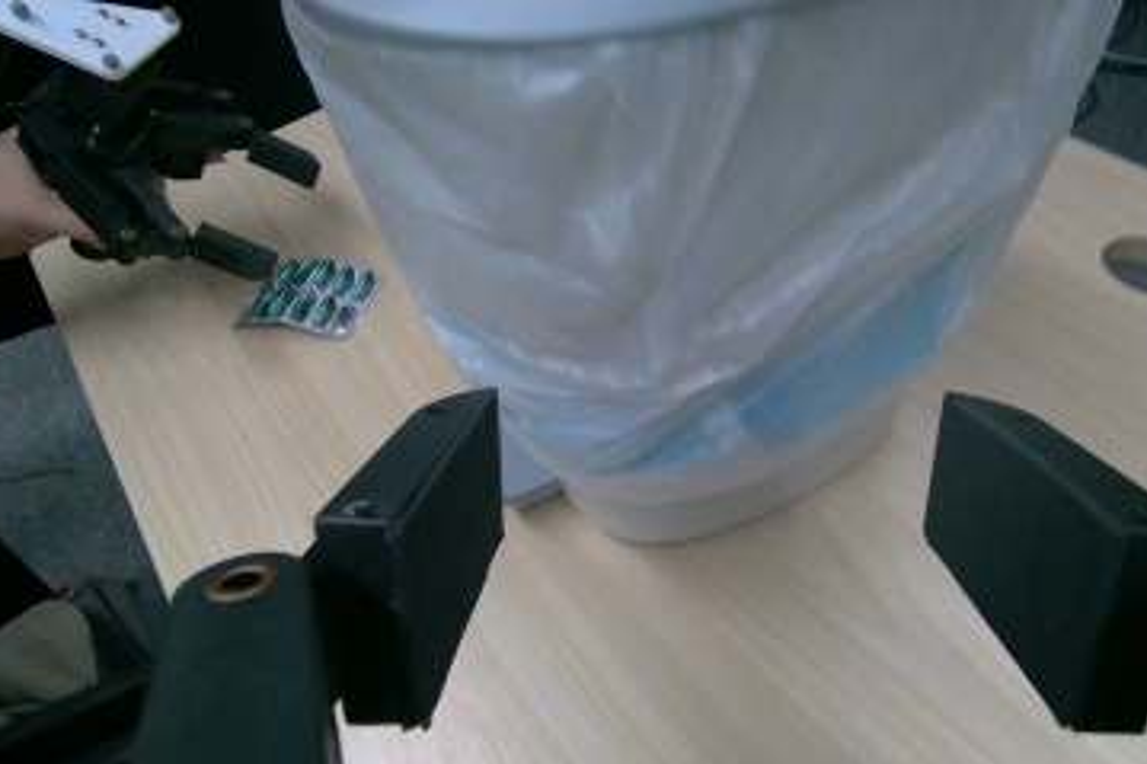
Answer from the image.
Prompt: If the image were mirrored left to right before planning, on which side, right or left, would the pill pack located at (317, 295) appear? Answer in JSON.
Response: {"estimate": "right"}

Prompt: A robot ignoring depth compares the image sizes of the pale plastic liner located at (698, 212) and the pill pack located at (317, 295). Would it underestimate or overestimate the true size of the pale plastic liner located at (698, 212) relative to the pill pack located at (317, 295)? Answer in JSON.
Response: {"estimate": "overestimate"}

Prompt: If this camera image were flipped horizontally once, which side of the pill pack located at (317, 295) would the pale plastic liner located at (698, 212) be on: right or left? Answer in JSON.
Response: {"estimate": "left"}

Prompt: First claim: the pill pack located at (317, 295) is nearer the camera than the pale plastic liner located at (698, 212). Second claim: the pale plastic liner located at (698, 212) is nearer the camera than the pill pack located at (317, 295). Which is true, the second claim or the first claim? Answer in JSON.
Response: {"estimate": "the second claim"}

